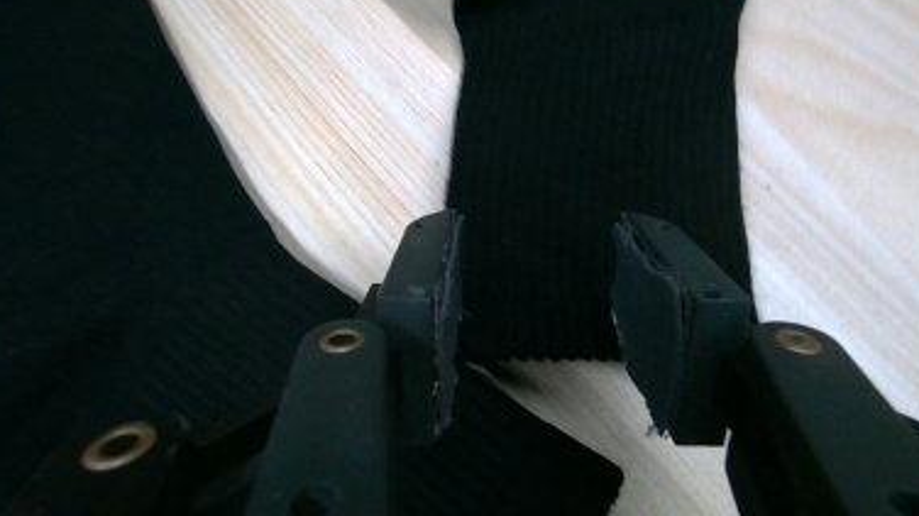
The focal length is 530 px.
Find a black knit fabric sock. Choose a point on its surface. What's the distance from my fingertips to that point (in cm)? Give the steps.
Where the fingertips would meet: pixel (532, 253), depth: about 11.2 cm
Black knit fabric sock: pixel (597, 8), depth: about 14.9 cm
Forward = object depth - fingertip depth = 14.9 - 11.2 = 3.7 cm
Right of the fingertips: about 2.1 cm
Down from the fingertips: about -6.7 cm
Distance = sqrt(forward^2 + right^2 + down^2) = sqrt(3.7^2 + 2.1^2 + (-6.7)^2) = 7.9 cm
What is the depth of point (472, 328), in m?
0.105
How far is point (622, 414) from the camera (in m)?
0.120
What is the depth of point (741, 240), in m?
0.123
